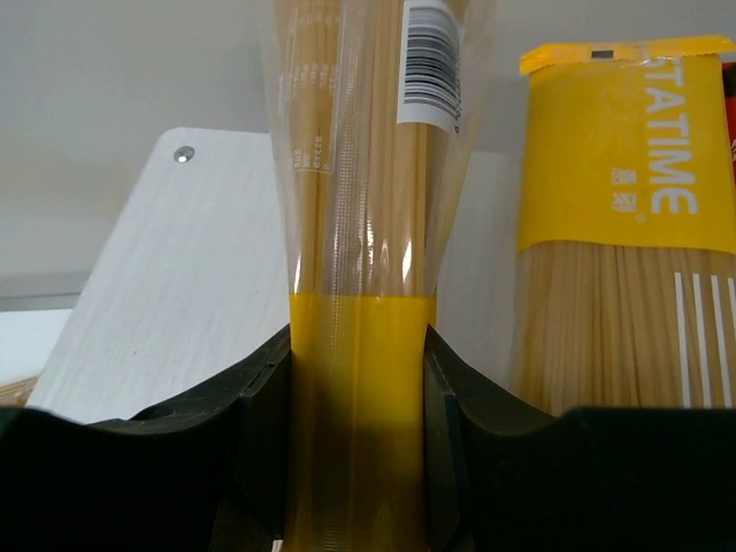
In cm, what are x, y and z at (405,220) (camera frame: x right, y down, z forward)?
(0.7, -1.3, 11.1)

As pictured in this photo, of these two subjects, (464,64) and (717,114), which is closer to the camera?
(464,64)

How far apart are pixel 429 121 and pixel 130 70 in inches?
10.22

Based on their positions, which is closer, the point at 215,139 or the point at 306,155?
the point at 306,155

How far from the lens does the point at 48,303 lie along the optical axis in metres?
0.623

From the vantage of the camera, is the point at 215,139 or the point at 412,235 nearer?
the point at 412,235

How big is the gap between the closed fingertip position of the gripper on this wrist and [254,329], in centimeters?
7.1

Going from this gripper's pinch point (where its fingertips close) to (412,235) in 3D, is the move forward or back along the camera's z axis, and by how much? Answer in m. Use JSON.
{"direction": "back", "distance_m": 0.038}

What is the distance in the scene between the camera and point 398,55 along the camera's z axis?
0.112 m

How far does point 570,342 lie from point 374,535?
104 millimetres

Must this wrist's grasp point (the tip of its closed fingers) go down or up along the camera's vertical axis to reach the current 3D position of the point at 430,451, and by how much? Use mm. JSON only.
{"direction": "down", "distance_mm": 18}

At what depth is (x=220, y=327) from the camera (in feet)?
0.665

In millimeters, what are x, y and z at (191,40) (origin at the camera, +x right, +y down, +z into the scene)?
(-113, -140, 269)

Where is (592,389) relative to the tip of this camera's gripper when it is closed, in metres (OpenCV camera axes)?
(0.081, 0.022, 0.007)

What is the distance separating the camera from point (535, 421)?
2.73 inches

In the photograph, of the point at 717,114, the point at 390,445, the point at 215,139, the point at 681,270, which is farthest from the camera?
the point at 215,139

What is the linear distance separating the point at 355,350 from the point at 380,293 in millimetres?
14

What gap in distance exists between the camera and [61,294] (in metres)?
0.621

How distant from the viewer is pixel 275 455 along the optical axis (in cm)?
9.8

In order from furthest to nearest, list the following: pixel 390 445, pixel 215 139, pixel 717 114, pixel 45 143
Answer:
pixel 45 143
pixel 215 139
pixel 717 114
pixel 390 445

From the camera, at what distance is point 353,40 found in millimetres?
114

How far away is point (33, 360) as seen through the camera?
58.6 centimetres

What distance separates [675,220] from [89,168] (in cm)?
41.0

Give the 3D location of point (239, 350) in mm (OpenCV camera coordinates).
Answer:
(-60, 34, 197)

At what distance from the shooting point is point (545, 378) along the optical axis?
16.1 cm

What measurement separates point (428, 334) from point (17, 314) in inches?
28.17
